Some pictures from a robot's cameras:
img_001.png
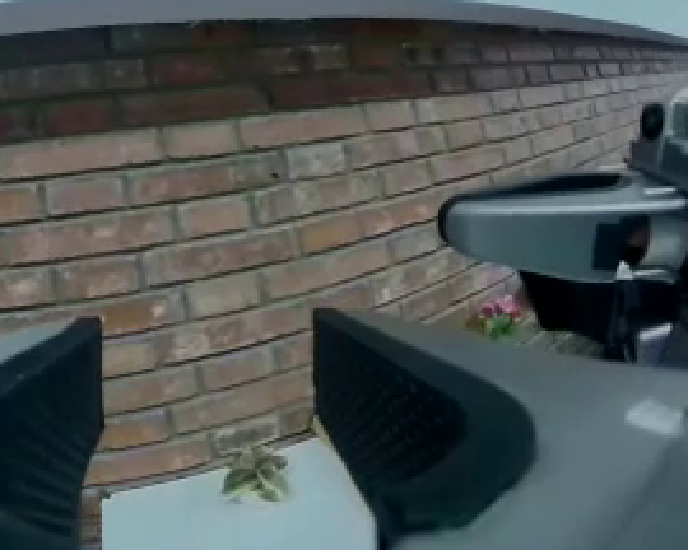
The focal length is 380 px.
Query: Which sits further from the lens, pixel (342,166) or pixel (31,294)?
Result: Comparing pixel (342,166) and pixel (31,294), the more distant object is pixel (342,166).
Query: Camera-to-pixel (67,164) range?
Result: Pixel (67,164) is at a depth of 40.8 centimeters.
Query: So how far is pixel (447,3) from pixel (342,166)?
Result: Straight-line distance, pixel (447,3) to pixel (342,166): 34.3 centimeters.
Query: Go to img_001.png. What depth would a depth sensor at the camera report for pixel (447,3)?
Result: Pixel (447,3) is at a depth of 58.6 centimeters.
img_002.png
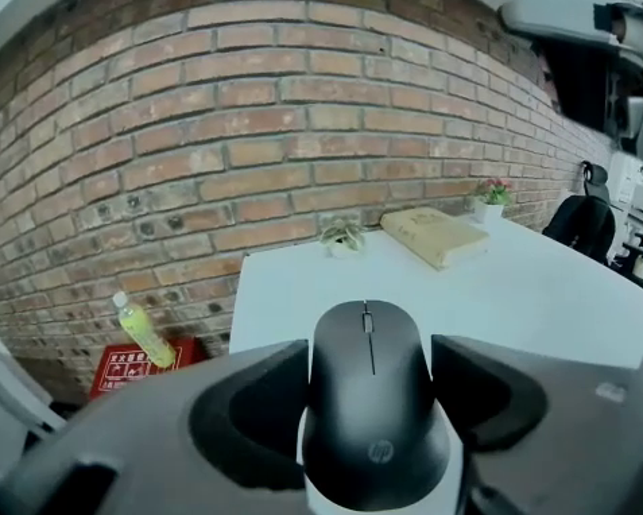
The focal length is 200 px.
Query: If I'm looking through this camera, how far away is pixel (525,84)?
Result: Seen from the camera, pixel (525,84) lies at a depth of 35.7 centimeters.
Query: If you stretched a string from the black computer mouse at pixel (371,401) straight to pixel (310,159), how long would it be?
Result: From the black computer mouse at pixel (371,401) to pixel (310,159) it is 43.5 centimeters.
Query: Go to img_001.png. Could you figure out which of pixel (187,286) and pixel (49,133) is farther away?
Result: Between pixel (49,133) and pixel (187,286), the one that lies farther from the camera is pixel (187,286).
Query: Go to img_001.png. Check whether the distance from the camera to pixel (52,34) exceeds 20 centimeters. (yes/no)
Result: Yes.
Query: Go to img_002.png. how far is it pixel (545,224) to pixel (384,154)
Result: Measured point to point, pixel (545,224) and pixel (384,154) are 125.8 centimeters apart.
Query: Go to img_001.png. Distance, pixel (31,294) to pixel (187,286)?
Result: The real-world distance between pixel (31,294) and pixel (187,286) is approximately 22.0 centimeters.
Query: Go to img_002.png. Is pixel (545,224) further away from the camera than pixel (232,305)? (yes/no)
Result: Yes.
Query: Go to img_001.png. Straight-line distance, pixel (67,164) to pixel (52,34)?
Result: Measured in 3D, the distance from pixel (67,164) to pixel (52,34) is 20.0 centimeters.
